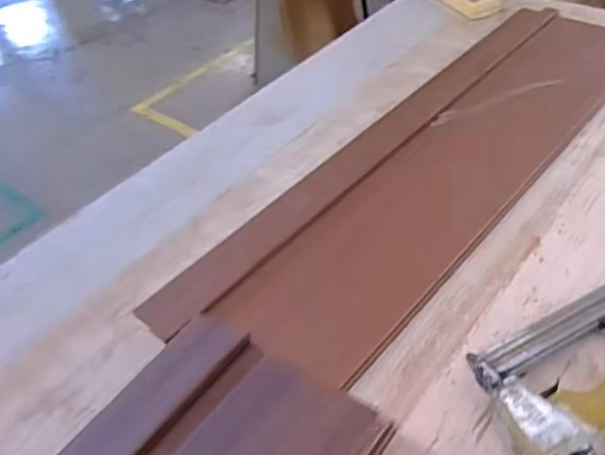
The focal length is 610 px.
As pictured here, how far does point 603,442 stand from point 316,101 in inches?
31.37

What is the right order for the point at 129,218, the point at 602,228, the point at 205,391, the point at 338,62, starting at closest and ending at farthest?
the point at 205,391 → the point at 602,228 → the point at 129,218 → the point at 338,62

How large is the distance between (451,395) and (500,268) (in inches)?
7.77

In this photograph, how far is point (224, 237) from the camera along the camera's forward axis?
909mm

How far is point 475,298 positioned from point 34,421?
525mm

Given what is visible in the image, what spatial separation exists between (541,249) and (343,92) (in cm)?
56.5

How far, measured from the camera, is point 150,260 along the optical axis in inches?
34.58

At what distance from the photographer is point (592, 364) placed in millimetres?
639

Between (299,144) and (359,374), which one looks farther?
(299,144)

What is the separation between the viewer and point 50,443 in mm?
707

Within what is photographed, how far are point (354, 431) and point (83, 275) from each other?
535mm

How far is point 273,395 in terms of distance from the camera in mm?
567

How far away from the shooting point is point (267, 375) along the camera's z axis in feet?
1.91

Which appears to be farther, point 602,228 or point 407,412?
point 602,228

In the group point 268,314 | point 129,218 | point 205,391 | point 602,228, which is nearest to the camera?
point 205,391

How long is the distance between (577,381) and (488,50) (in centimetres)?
71.5

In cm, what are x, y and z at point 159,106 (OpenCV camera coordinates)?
(-62.9, -54.5, 285.4)

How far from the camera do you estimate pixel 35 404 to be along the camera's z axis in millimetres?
747

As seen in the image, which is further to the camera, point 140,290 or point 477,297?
point 140,290

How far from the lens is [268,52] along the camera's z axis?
7.182ft

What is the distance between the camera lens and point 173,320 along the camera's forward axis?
80.9 cm

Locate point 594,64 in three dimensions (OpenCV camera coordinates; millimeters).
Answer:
(543, -303, 1056)

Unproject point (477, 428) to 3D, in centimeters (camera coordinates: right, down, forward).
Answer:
(18.3, 21.0, 61.4)
